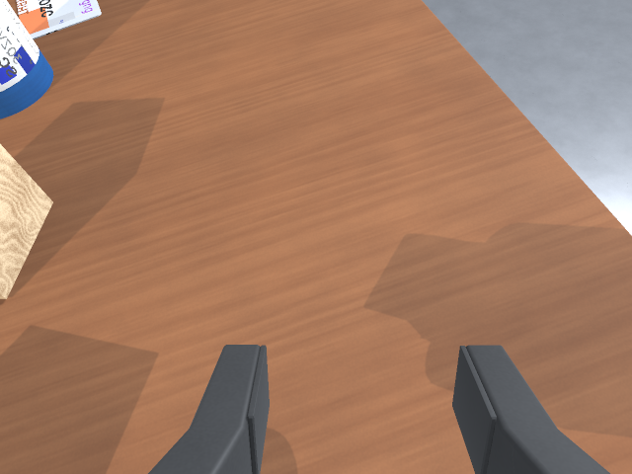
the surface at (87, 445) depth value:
0.17 m
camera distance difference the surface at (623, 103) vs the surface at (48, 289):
0.92 m
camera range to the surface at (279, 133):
0.24 m
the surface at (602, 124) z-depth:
1.10 m
